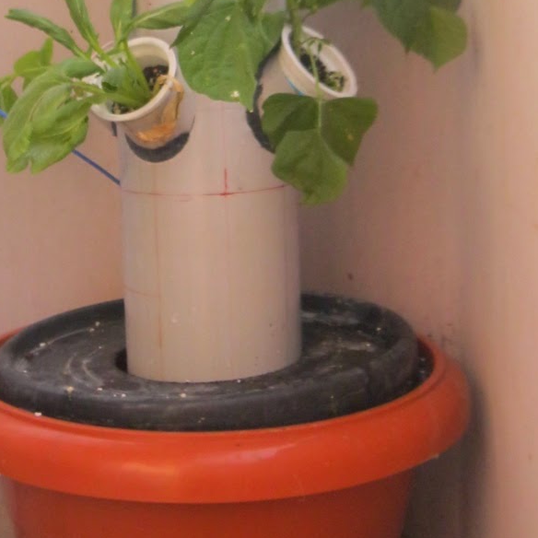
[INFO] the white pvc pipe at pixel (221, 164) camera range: 1.6 meters
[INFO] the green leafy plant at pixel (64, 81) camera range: 1.5 meters
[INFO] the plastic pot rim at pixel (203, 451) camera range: 1.4 meters
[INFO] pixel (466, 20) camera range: 1.7 meters
